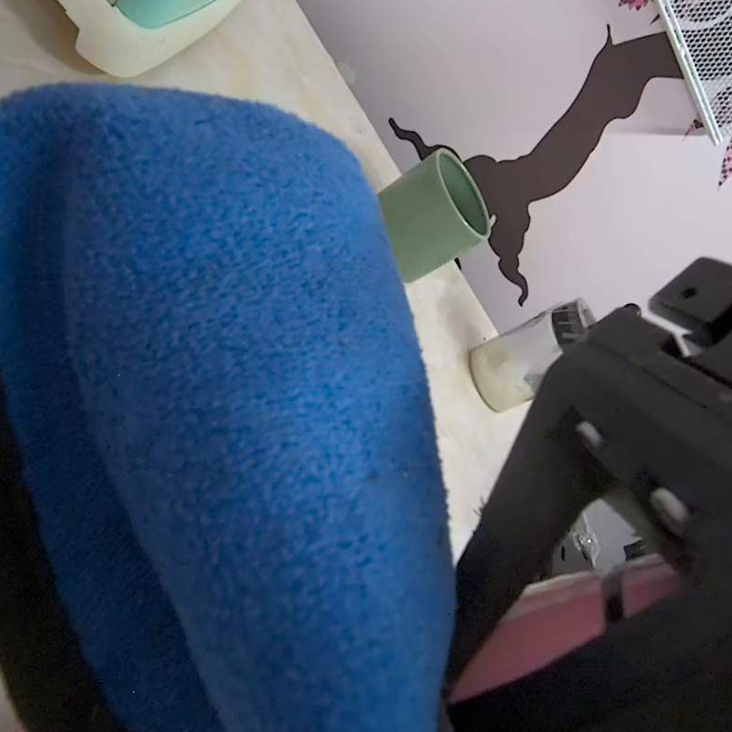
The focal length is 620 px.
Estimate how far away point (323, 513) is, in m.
0.067
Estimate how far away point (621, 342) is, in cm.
11.0
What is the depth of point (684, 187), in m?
0.620
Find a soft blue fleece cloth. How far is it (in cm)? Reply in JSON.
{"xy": [192, 299], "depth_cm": 7.1}
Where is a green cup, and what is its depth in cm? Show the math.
Position in the image: (433, 207)
Endpoints: (405, 172), (454, 259)
Size in the image = √((454 - 405)² + (259 - 172)²) = 100 px
Actual size ≈ 7.5 cm
Depth = focal length · actual size / size in the image = 620 · 7.5 / 100 = 46.5 cm
